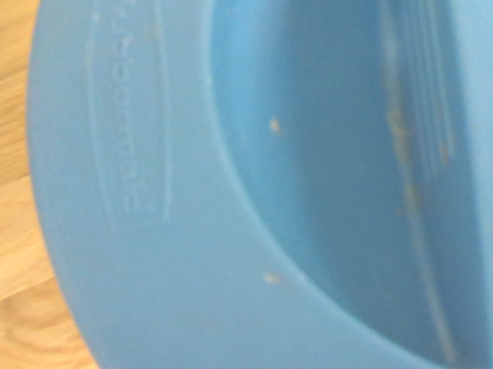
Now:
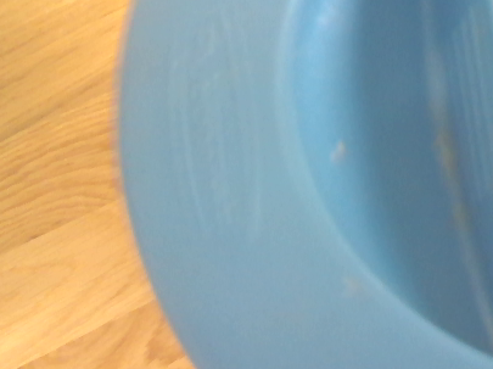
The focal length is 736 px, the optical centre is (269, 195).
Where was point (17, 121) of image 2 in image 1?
[17, 62]
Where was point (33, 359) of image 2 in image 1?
[21, 291]
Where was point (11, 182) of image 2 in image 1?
[8, 120]
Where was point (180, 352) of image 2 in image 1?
hidden
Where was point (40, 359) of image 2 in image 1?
[28, 291]
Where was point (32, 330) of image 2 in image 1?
[21, 263]
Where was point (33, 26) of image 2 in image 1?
out of view
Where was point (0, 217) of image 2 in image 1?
out of view
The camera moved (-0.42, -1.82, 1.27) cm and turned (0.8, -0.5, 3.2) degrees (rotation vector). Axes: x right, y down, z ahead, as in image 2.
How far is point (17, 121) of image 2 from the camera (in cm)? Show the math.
Match in image 1: (17, 62)
Lens distortion: small
Without the rotation = (17, 62) rotated by (-0.8, 0.5, -3.2) degrees = (18, 87)
Shift in y = 87 − 121 = -34 px
Pixels from centre = 87 − 195 = -108 px
Depth = (focal length × move down − pixels from centre × move ahead) ÷ shift = (736 × (-1.82) − (-108) × 1.27) ÷ (-34) = (-1339.52 − (-137.16)) ÷ (-34) = -1202.36 ÷ (-34) = 35.4 cm
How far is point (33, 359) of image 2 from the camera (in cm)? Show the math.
Match in image 1: (21, 291)
Lens distortion: small
Without the rotation = (21, 291) rotated by (-0.8, 0.5, -3.2) degrees = (34, 315)
Shift in y = 315 − 359 = -44 px
Pixels from centre = 315 − 195 = 120 px
Depth = (focal length × move down − pixels from centre × move ahead) ÷ shift = (736 × (-1.82) − 120 × 1.27) ÷ (-44) = (-1339.52 − 152.4) ÷ (-44) = -1491.92 ÷ (-44) = 33.9 cm
